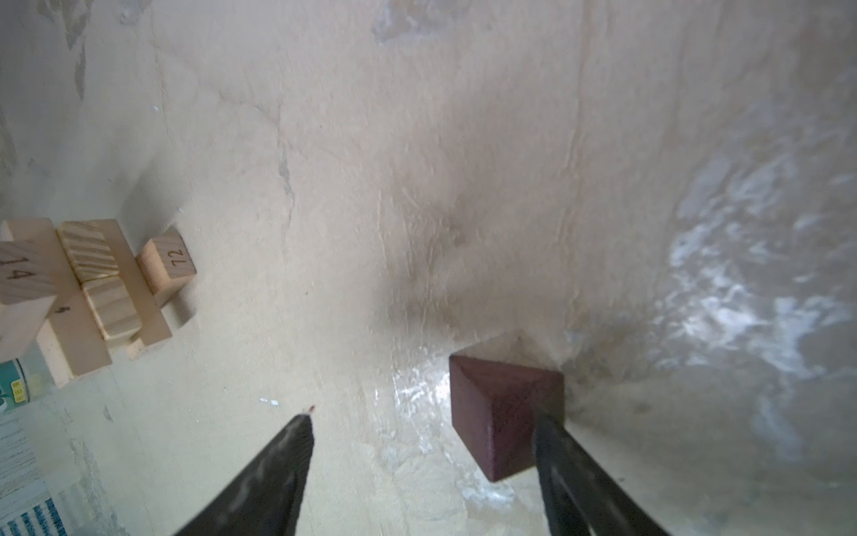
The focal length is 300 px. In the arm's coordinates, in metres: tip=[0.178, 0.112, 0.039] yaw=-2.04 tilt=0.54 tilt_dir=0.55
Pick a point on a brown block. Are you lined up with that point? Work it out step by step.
Brown block: at (501, 413)
Spot straight below the gripper: (446, 397)
Offset right in the picture ≈ 0.023 m
Offset up in the picture ≈ 0.010 m, after correcting for the viewing angle (in raw pixels, the point is below the landing spot)
Picture right, in the arm's axes = (cos(yaw), sin(yaw)) = (cos(-2.04), sin(-2.04)) = (-0.452, -0.892)
Picture up, in the arm's axes = (-sin(yaw), cos(yaw)) = (0.892, -0.452)
Move = offset right × picture right + offset up × picture up = 0.023 × (-0.452, -0.892) + 0.010 × (0.892, -0.452) = (-0.001, -0.025) m
Target = tip + move = (0.178, 0.112) + (-0.001, -0.025) = (0.177, 0.087) m
Distance to move = √((-0.001)² + (-0.025)²) = 0.025 m
Lined up (within 0.02 m)? 0.025 ≥ 0.02, so no
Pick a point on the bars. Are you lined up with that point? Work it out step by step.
Bars: at (99, 259)
Spot straight below the gripper: (446, 397)
Offset right in the picture ≈ -0.177 m
Offset up in the picture ≈ 0.040 m
Picture right, in the arm's axes = (cos(yaw), sin(yaw)) = (cos(-2.04), sin(-2.04)) = (-0.452, -0.892)
Picture up, in the arm's axes = (-sin(yaw), cos(yaw)) = (0.892, -0.452)
Move = offset right × picture right + offset up × picture up = -0.177 × (-0.452, -0.892) + 0.040 × (0.892, -0.452) = (0.116, 0.140) m
Target = tip + move = (0.178, 0.112) + (0.116, 0.140) = (0.294, 0.252) m
Distance to move = √(0.116² + 0.140²) = 0.182 m
Lined up (within 0.02 m)? 0.182 ≥ 0.02, so no
